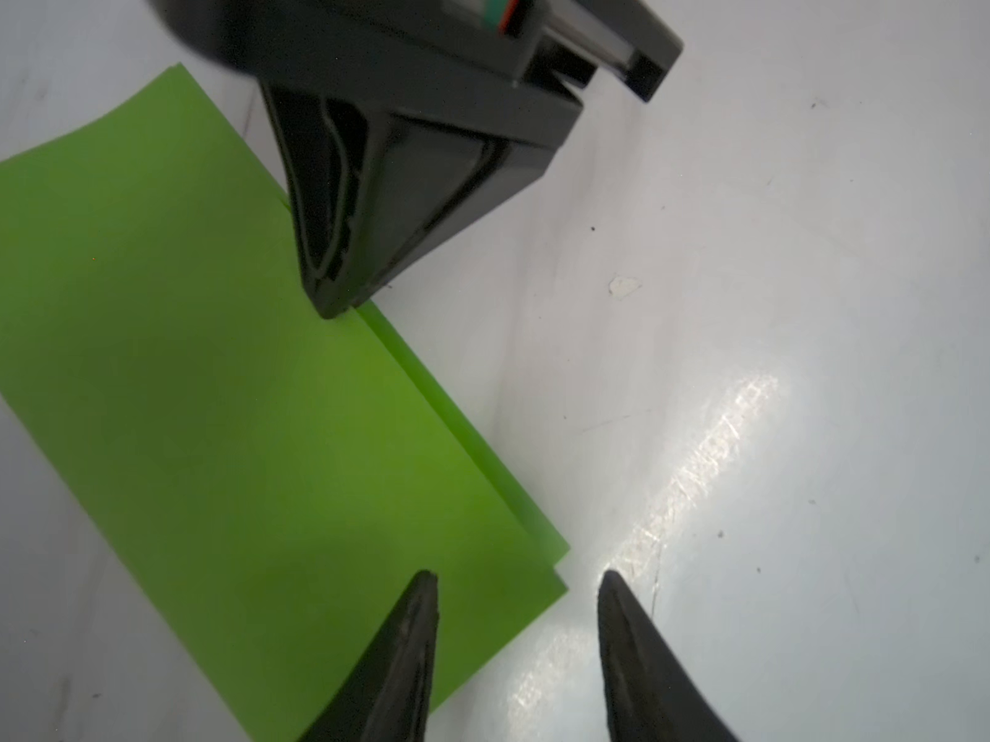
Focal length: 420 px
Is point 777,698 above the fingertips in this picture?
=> no
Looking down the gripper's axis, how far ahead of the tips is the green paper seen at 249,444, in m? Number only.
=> 0.044
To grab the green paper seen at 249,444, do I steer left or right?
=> left
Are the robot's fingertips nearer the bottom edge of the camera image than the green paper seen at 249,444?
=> yes
